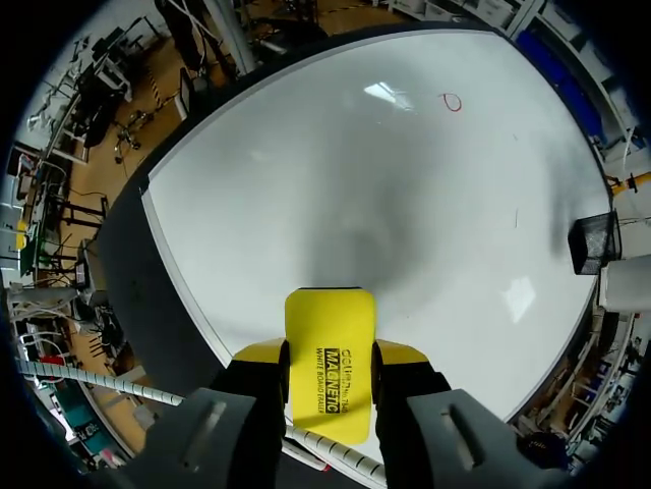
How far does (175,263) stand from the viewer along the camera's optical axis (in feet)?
0.608

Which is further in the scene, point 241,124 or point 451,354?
point 241,124

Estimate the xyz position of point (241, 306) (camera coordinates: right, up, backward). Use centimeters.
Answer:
(-8.2, -5.2, -18.1)

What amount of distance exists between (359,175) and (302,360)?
0.507 ft

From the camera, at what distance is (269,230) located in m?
0.184

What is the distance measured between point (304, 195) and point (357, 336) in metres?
0.130

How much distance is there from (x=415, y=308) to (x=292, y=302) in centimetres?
12.2

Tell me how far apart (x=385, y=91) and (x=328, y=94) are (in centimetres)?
6.5

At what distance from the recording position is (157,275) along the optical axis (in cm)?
18.6

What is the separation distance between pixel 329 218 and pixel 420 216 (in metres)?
0.082

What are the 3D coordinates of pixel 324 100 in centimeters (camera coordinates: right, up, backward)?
(-0.6, 16.0, -19.0)

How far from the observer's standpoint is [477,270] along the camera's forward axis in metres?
0.175

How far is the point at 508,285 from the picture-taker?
0.172 metres

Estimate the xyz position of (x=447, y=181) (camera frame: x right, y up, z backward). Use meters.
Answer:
(0.114, 0.066, -0.181)

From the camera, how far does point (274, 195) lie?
7.29 inches

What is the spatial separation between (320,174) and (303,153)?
29 millimetres

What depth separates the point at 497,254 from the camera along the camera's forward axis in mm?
175

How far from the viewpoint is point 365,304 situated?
0.102m

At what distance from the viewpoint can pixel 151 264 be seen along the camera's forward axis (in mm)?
187
